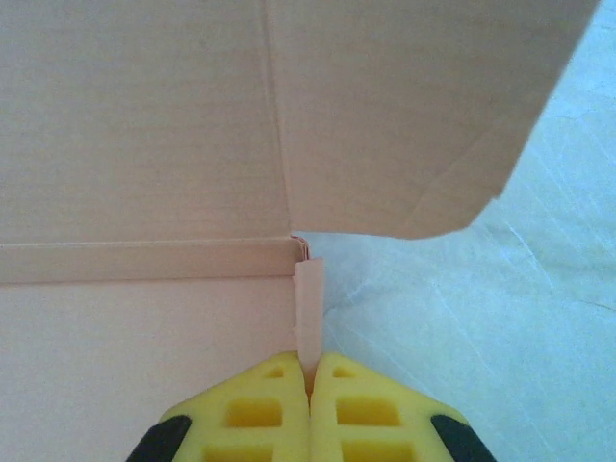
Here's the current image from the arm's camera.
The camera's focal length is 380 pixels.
Q1. Is the point at x=286, y=271 in excess of 60 mm from the lens? Write 1 for yes and 0 for no.
A1. 1

Q2. The point at x=330, y=356 vs the point at x=114, y=334, which is nearer the lens?
A2. point at x=330, y=356

Q3. How far off is the point at x=88, y=300 from whoever took this picture? Measure in millimetres.
A3. 132

Q4. Depth estimate for the point at x=582, y=437, please. Measure in millimetres.
A4. 117

Q5. Could you estimate how far the point at x=594, y=313 is from the camera? Measure in millimetres.
A5. 123

Q6. Is the separation between the point at x=462, y=353 and the camera under 90 mm? Write 1 for yes and 0 for no.
A6. 0

